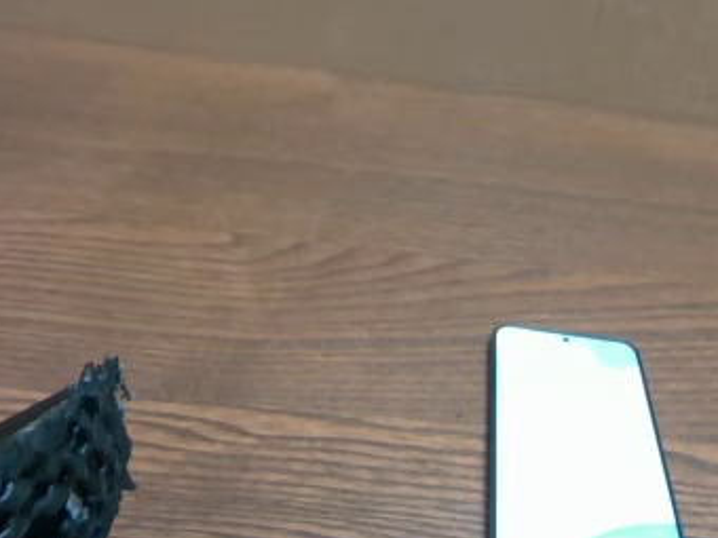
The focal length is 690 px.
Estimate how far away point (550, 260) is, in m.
0.42
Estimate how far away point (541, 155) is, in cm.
53.8
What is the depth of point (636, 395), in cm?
32.7
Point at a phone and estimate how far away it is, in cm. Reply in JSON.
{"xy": [579, 486], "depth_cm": 27.8}
